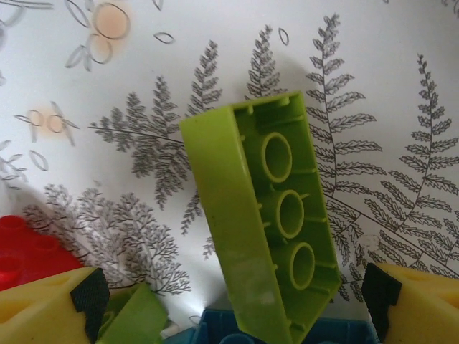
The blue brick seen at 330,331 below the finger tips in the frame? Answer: Yes.
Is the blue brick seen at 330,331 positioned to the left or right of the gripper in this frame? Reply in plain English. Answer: To reach the blue brick seen at 330,331, the hand has to go right.
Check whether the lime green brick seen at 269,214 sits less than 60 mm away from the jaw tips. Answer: yes
